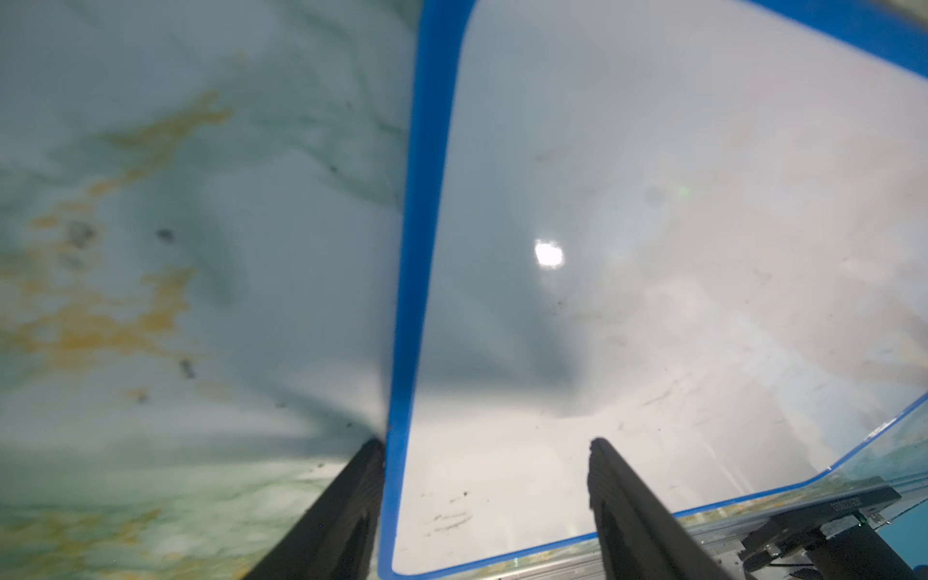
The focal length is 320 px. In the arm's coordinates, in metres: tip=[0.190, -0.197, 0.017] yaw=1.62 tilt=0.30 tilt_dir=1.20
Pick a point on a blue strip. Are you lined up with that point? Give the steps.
Blue strip: pixel (858, 22)
Going straight down, the gripper lands at: (472, 429)
Gap right in the picture ≈ 0.072 m
Gap up in the picture ≈ 0.097 m
Picture right, in the arm's axes = (cos(yaw), sin(yaw)) = (cos(1.62), sin(1.62)) = (-0.049, 0.999)
Picture up, in the arm's axes = (-sin(yaw), cos(yaw)) = (-0.999, -0.049)
Move = gap right · picture right + gap up · picture up = 0.072 · (-0.049, 0.999) + 0.097 · (-0.999, -0.049) = (-0.100, 0.067) m
New position = tip + move = (0.190, -0.197) + (-0.100, 0.067) = (0.090, -0.130) m
Length of the move = √((-0.100)² + 0.067²) = 0.120 m
Lined up (within 0.02 m)? 0.120 ≥ 0.02, so no
